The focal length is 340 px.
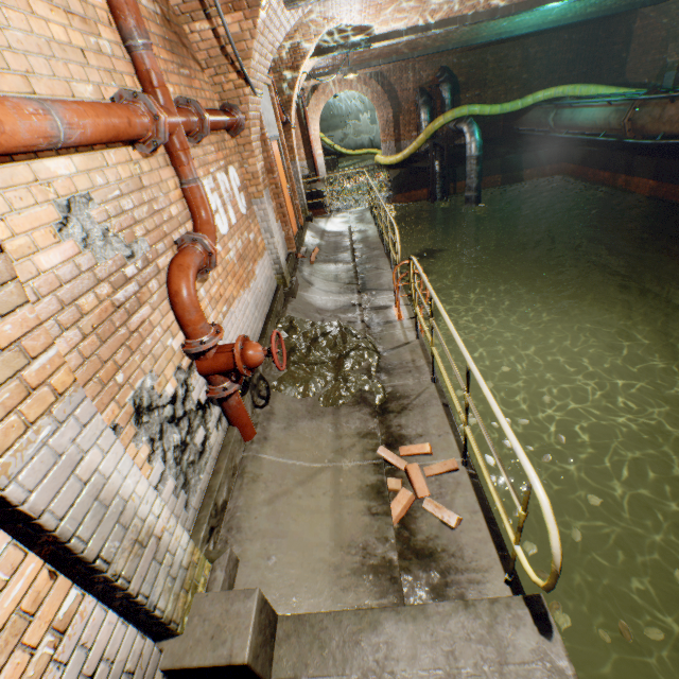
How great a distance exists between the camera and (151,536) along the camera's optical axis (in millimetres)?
1814

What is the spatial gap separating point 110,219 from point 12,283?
3.62 feet

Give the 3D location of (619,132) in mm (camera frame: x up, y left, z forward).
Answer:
(6482, -8736, 10609)

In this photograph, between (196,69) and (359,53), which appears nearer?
(196,69)

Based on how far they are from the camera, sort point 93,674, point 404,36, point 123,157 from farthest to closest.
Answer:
point 404,36, point 123,157, point 93,674

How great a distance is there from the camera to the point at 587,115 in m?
11.7

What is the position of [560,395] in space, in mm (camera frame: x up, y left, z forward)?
(-1744, -6928, 10633)

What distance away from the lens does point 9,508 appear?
3.96ft

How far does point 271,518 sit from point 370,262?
639cm

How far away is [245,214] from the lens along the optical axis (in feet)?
16.2

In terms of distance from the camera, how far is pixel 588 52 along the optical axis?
52.2ft

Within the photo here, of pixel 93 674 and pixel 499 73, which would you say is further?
pixel 499 73

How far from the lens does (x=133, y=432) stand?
6.75ft

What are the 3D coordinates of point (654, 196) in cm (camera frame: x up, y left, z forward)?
(497, -1095, 1182)

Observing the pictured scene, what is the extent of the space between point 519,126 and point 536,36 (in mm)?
3728

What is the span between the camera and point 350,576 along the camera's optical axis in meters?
2.58

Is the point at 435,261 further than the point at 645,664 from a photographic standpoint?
Yes

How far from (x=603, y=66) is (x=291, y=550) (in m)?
23.5

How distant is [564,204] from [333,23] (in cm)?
1478

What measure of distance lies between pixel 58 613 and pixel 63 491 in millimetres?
496

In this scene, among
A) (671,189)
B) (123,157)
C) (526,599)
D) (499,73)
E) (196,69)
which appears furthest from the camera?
(499,73)

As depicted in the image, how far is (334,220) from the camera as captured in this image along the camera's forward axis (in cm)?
1150

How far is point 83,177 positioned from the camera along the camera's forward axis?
6.47ft
